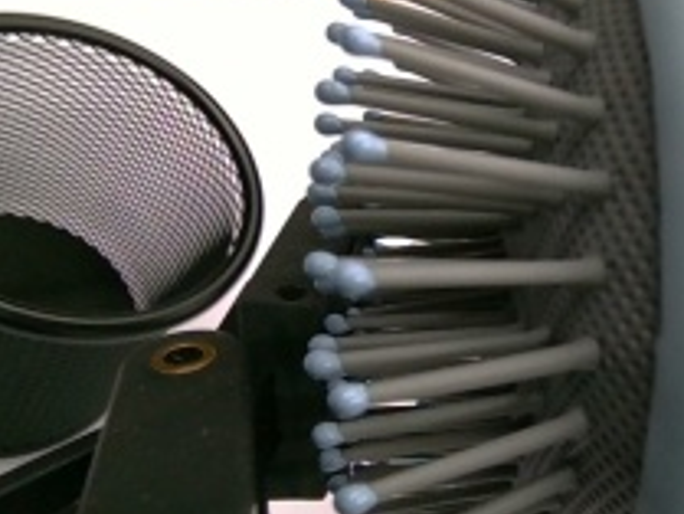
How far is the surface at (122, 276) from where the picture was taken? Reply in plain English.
26.9 centimetres.

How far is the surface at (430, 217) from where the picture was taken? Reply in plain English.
8.5 centimetres.

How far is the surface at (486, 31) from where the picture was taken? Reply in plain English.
8.1 centimetres.

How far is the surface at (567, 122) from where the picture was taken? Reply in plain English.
7.6 centimetres.

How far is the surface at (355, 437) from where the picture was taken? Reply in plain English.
7.7 centimetres.

